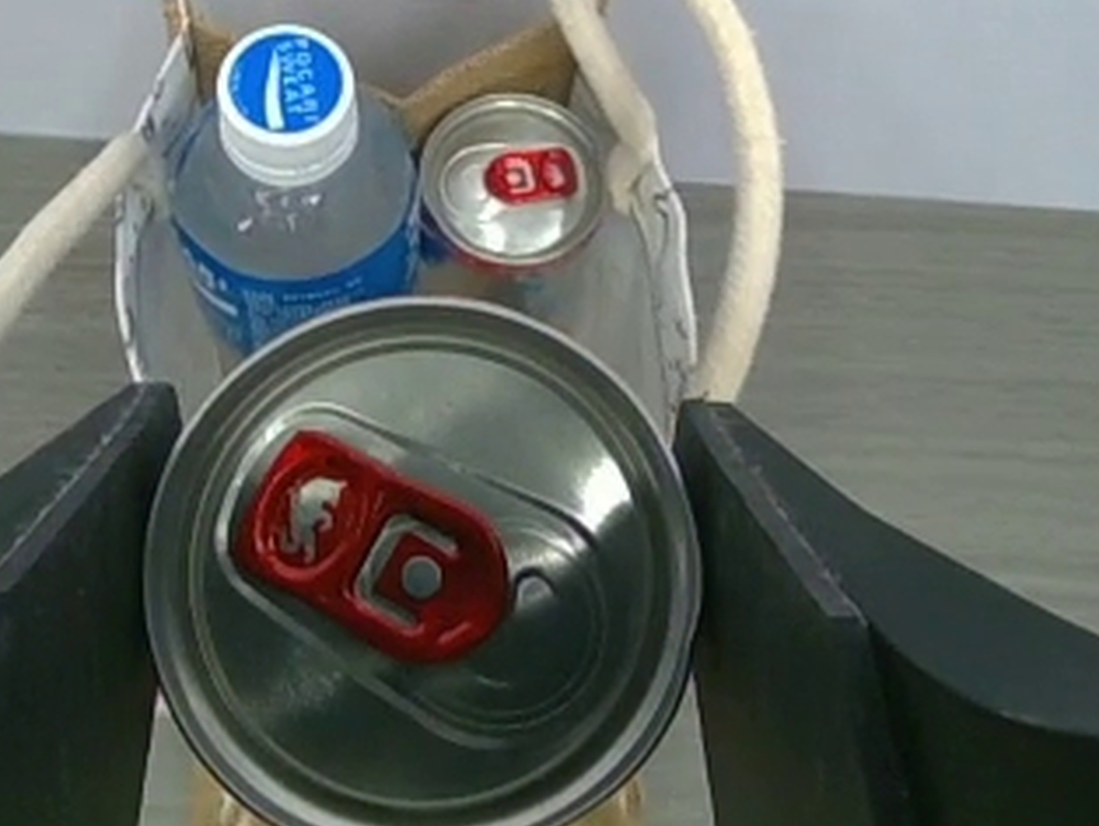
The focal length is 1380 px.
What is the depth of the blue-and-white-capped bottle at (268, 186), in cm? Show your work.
Real span ≈ 5.9 cm
Endpoints: (177, 222), (405, 132)
Apparent span = sqrt((405 - 177)^2 + (222 - 132)^2) = 245 px
Distance = focal length * real span / apparent span = 1380 * 5.9 / 245 = 33.2 cm
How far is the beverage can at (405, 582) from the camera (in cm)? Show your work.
Real span ≈ 4.9 cm
Endpoints: (145, 582), (698, 582)
Apparent span = 698 - 145 = 553 px
Distance = focal length * real span / apparent span = 1380 * 4.9 / 553 = 12.2 cm
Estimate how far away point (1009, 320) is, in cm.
51.5
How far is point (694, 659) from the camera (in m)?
0.134
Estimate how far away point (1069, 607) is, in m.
0.473
